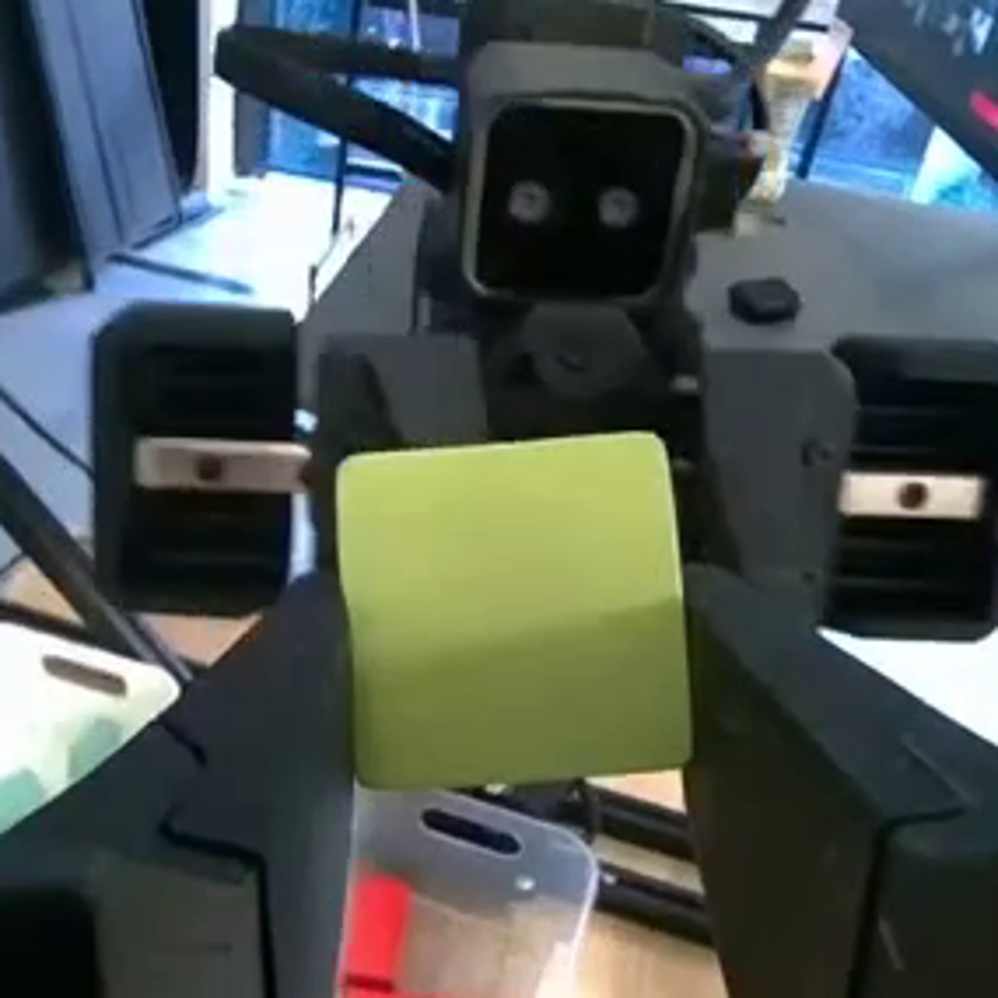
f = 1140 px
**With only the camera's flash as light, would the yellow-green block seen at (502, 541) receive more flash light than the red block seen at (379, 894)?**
yes

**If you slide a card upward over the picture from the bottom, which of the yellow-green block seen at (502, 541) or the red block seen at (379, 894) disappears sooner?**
the red block

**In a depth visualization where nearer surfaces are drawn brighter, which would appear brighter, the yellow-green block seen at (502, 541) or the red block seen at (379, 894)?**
the yellow-green block

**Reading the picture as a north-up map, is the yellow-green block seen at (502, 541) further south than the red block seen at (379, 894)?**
no

